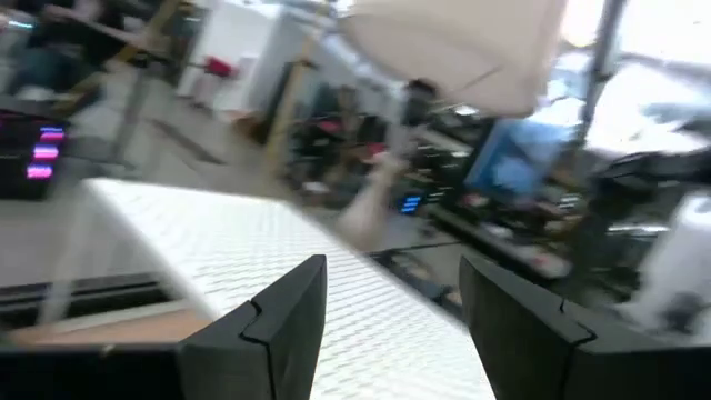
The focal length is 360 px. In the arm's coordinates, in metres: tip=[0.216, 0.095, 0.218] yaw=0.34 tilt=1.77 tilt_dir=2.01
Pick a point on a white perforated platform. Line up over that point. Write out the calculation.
White perforated platform: pixel (278, 256)
Going straight down, the gripper lands: below the picture
Offset right in the picture ~ -0.049 m
Offset up in the picture ~ 0.180 m
Picture right, in the arm's axes = (cos(yaw), sin(yaw)) = (cos(0.34), sin(0.34)) = (0.943, 0.333)
Picture up, in the arm's axes = (-sin(yaw), cos(yaw)) = (-0.333, 0.943)
Move = offset right * picture right + offset up * picture up = -0.049 * (0.943, 0.333) + 0.180 * (-0.333, 0.943) = (-0.106, 0.153) m
Target = tip + move = (0.216, 0.095) + (-0.106, 0.153) = (0.110, 0.248) m
Length of the move = sqrt((-0.106)**2 + 0.153**2) = 0.186 m
Lined up before the move (within 0.02 m)? 0.186 >= 0.02, so no
